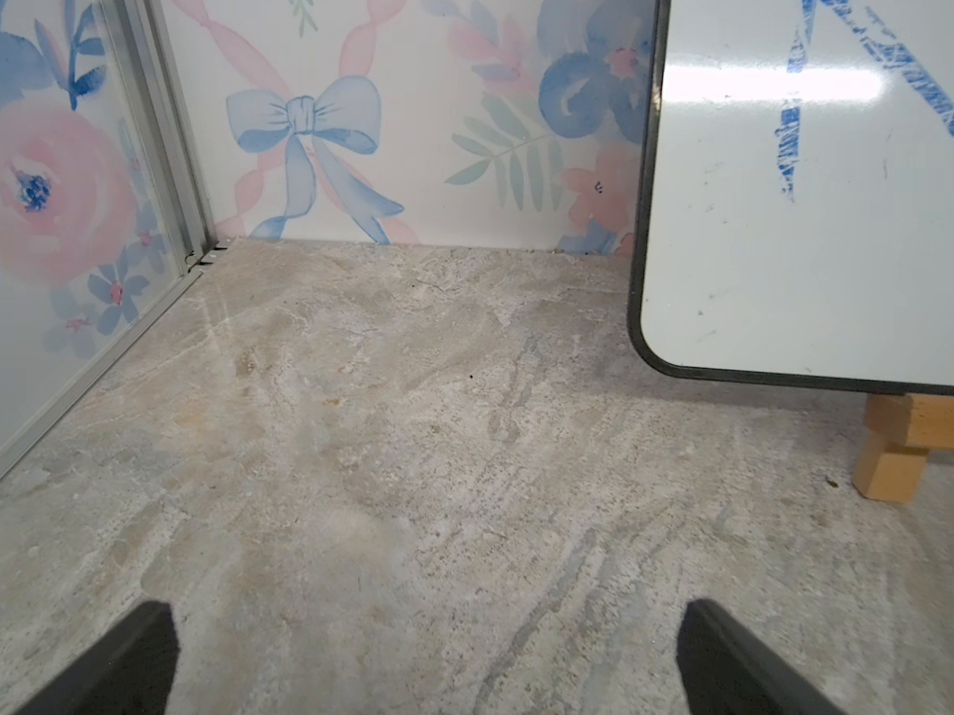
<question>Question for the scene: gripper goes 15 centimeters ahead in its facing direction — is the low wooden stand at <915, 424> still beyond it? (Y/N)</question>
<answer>N</answer>
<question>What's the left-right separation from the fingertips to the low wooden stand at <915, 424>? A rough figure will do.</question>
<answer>right: 20 centimeters</answer>
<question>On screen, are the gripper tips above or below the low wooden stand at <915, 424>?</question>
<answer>below</answer>
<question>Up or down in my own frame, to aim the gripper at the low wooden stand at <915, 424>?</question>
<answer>down</answer>
